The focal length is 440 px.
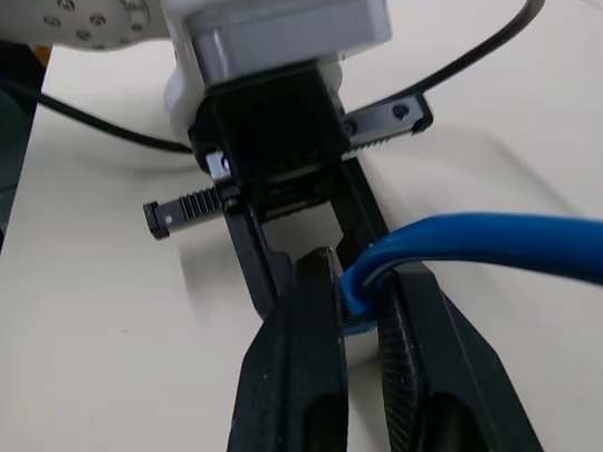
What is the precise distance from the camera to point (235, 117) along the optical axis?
0.406 feet

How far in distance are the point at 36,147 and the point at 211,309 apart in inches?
5.48

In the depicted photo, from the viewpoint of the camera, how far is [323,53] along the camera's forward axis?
91mm

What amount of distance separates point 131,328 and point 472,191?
16.1cm

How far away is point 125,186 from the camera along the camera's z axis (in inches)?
8.46

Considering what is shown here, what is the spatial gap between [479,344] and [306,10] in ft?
0.230

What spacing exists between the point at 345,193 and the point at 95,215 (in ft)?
0.427

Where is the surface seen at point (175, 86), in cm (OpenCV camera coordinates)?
(-3.8, -4.2, 13.1)

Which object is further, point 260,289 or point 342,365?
point 260,289

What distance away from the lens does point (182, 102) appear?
12.8 centimetres

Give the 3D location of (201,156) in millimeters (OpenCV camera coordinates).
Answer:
(-29, -20, 130)

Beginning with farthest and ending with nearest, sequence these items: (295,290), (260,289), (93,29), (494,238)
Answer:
(93,29), (260,289), (295,290), (494,238)

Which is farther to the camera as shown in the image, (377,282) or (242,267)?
(242,267)

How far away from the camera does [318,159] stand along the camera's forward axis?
12.8cm

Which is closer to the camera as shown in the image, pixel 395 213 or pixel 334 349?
pixel 334 349

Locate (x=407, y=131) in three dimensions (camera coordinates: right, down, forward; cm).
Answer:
(3.5, -3.1, 14.4)

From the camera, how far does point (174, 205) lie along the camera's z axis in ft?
0.474

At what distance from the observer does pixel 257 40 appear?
0.088 m

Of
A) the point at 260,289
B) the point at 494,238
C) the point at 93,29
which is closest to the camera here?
the point at 494,238

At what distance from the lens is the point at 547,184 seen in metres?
0.208

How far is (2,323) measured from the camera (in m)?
0.171

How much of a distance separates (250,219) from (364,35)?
6.0 cm

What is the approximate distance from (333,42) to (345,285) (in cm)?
5.0
